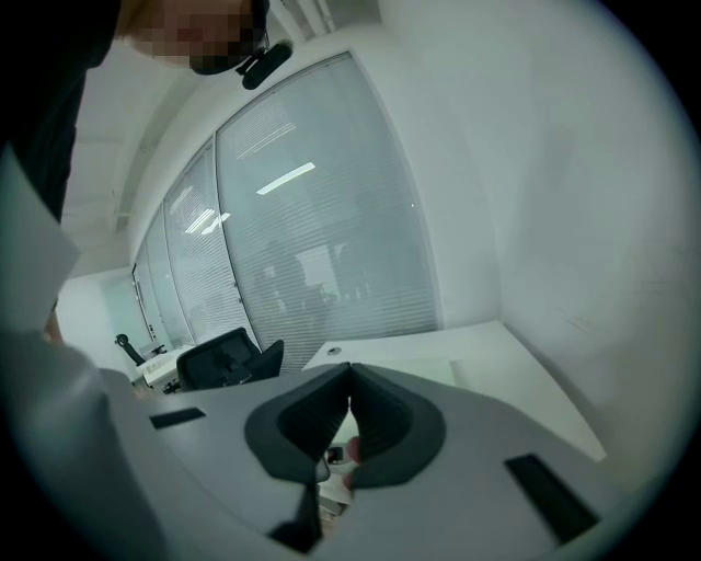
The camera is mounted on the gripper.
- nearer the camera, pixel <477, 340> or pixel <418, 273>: pixel <477, 340>
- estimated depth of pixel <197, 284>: 106.6 centimetres
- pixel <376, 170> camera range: 61.3 centimetres
